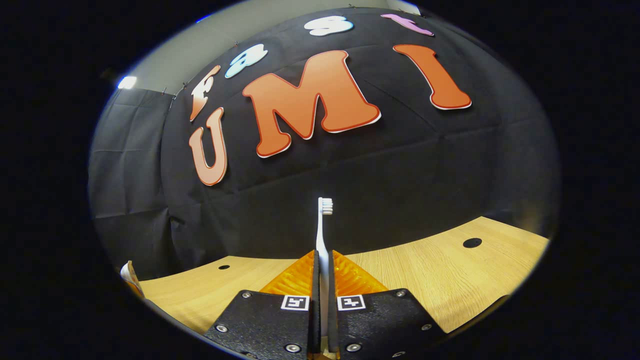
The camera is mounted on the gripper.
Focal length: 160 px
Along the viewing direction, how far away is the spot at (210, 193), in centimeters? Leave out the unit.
56.5
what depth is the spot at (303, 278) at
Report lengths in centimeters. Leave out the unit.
9.2
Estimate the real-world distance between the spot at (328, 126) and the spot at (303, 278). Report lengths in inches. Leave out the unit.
14.9
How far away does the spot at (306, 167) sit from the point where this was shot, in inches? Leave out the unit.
16.8
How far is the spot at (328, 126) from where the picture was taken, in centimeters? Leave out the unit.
38.3
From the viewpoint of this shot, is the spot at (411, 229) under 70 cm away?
Yes.
